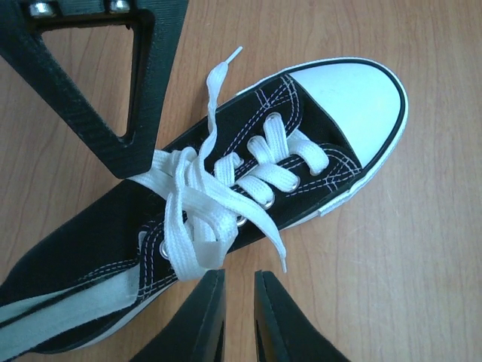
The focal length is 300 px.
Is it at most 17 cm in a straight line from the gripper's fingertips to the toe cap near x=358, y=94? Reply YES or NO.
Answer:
YES
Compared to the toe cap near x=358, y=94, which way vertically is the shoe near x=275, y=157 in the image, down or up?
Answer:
down
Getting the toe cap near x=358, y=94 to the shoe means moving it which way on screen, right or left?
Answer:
left
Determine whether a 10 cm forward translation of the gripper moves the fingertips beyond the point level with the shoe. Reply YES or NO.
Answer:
YES
